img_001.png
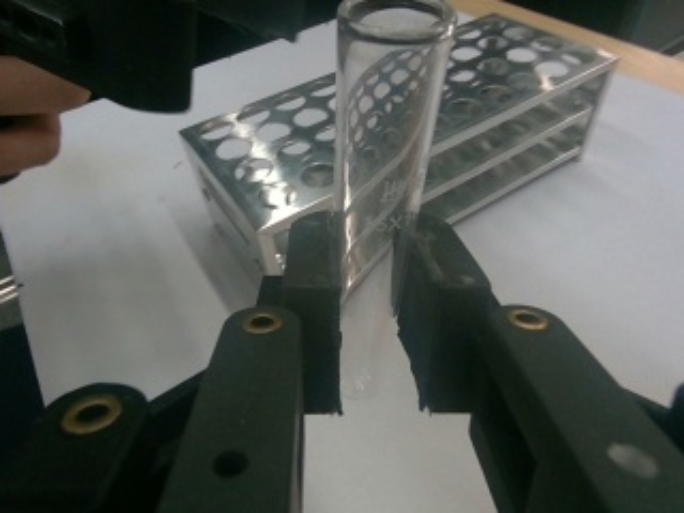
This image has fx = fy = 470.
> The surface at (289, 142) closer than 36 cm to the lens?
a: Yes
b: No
a: Yes
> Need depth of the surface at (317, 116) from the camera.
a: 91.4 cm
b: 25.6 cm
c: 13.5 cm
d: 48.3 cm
b: 25.6 cm
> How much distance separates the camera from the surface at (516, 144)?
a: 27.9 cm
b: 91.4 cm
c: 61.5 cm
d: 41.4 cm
a: 27.9 cm
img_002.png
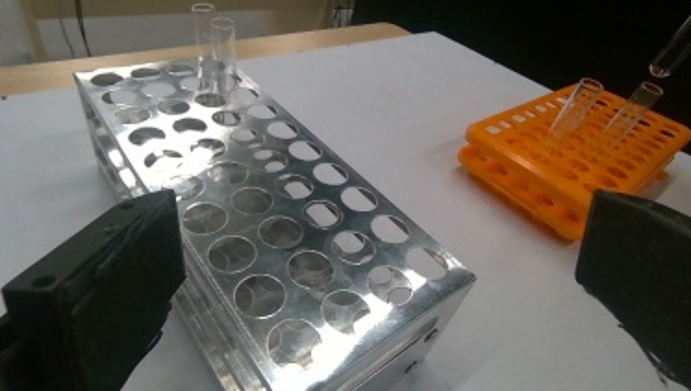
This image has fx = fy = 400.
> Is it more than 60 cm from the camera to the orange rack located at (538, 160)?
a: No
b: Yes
a: No
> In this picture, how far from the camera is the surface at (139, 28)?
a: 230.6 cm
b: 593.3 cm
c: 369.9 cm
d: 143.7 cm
d: 143.7 cm
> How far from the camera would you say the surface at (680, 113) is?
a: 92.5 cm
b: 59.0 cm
a: 92.5 cm
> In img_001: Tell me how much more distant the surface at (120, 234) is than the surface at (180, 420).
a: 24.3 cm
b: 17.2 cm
a: 24.3 cm
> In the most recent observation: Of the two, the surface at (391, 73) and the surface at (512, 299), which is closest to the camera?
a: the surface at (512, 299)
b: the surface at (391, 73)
a: the surface at (512, 299)
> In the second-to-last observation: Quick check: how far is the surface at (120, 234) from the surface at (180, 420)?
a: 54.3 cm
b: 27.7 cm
b: 27.7 cm
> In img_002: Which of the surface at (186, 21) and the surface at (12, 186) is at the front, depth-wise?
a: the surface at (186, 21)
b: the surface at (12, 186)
b: the surface at (12, 186)
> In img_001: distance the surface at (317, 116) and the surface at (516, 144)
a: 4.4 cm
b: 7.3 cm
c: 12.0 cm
c: 12.0 cm
